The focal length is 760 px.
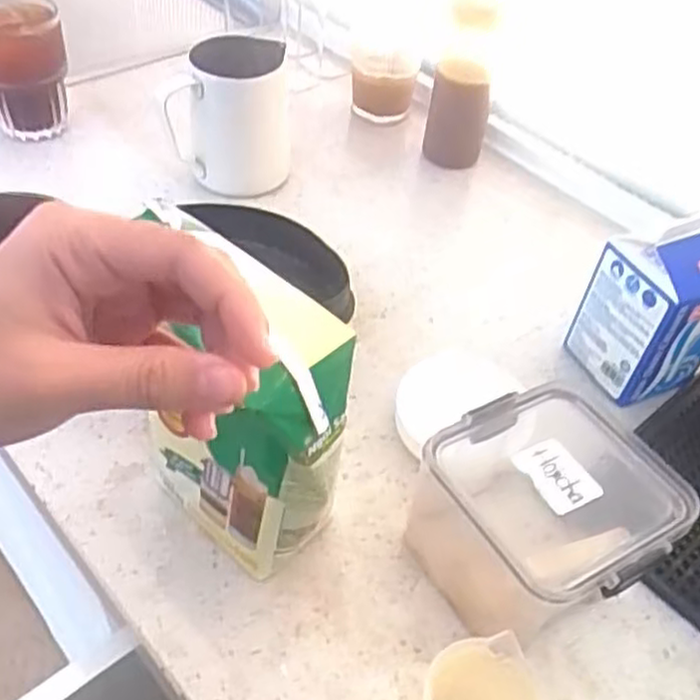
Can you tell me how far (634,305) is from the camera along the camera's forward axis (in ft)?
1.67

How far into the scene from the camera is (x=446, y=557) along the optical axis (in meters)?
0.46

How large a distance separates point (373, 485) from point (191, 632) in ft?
0.47

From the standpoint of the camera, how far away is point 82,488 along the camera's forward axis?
47.1cm

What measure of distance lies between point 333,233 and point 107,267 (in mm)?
460

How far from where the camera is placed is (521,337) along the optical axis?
59.3 cm

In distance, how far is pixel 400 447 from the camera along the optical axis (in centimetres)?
51.3

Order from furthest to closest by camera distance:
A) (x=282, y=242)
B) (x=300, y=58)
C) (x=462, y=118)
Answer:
1. (x=300, y=58)
2. (x=462, y=118)
3. (x=282, y=242)

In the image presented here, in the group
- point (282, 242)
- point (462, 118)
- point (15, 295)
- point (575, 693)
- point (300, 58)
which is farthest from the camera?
point (300, 58)

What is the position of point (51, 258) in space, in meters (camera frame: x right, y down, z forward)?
(-0.081, -0.025, 0.207)

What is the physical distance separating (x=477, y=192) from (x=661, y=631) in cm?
43.3

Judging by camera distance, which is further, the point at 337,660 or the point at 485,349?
the point at 485,349

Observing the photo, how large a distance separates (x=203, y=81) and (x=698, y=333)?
1.394 feet

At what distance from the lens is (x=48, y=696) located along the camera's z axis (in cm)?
47.4

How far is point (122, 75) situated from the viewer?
0.83m

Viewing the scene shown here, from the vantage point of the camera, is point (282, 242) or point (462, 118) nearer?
point (282, 242)

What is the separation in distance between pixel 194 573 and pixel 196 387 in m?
0.26

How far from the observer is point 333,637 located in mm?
420

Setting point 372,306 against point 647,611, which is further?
point 372,306

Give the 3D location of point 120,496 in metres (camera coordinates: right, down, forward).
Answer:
(-0.142, 0.090, 0.468)

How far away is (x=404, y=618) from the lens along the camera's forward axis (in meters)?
0.43

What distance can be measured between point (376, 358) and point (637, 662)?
10.23 inches

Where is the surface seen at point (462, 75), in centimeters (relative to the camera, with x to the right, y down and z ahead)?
(10.5, -25.7, 71.1)
